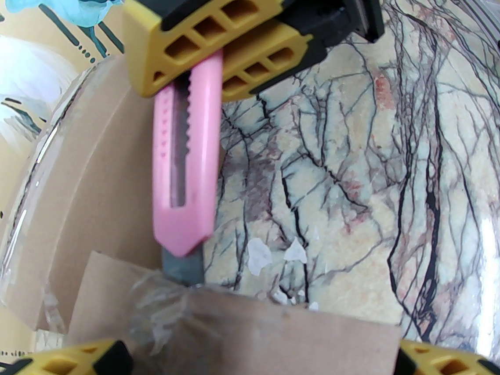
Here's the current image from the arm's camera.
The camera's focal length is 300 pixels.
Which way — right or left — should the gripper move to line up with the pink knife seen at (186, 162)? left
If the crinkled tape seen at (150, 298) stays perfectly still, does the gripper have to move to the right to line up with it? no
Is the gripper situated to the left of the blade seen at (182, 268)? no
Would the gripper fingertips overshoot the crinkled tape seen at (150, 298) given a forward move of 1 inch? yes
If the gripper were moved 0.33 inches forward, would its fingertips stop short of the blade seen at (182, 268)? yes
